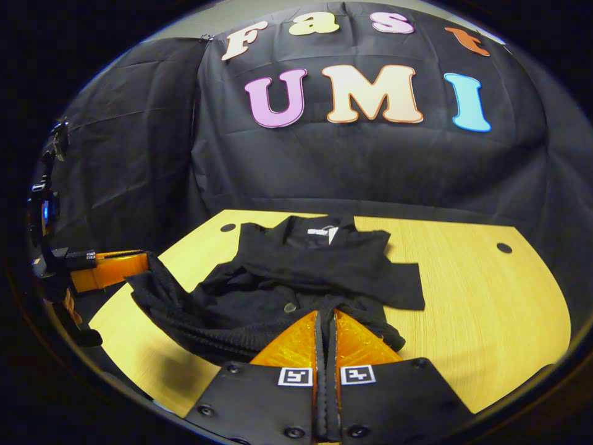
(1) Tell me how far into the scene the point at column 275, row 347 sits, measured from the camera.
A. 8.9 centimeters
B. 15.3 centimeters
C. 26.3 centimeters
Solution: A.
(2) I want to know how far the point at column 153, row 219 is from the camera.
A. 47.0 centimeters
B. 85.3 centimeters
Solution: B.
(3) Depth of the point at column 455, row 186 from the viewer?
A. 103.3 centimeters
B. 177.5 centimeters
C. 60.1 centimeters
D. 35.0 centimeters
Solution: C.
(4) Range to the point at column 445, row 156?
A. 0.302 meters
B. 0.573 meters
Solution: B.
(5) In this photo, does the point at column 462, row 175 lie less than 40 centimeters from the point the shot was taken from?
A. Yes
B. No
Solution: B.
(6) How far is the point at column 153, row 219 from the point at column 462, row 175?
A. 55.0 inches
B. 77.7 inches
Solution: A.
